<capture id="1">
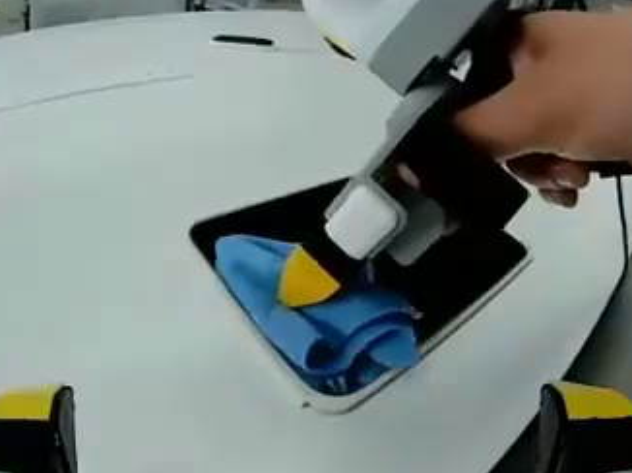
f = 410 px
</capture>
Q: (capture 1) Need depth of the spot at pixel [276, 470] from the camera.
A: 17.2 cm
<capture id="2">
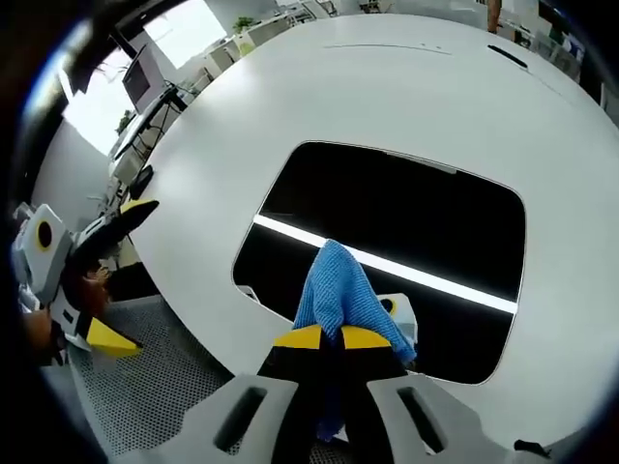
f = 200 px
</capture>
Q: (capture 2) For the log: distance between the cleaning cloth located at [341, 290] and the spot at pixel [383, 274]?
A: 4.3 cm
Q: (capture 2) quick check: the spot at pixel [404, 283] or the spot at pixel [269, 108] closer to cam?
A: the spot at pixel [404, 283]
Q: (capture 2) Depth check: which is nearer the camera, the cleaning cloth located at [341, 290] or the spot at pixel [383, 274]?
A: the cleaning cloth located at [341, 290]
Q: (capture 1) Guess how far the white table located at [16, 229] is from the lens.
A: 27.3 cm
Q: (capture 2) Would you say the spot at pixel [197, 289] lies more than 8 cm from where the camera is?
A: yes
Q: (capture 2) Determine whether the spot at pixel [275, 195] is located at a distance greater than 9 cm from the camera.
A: yes
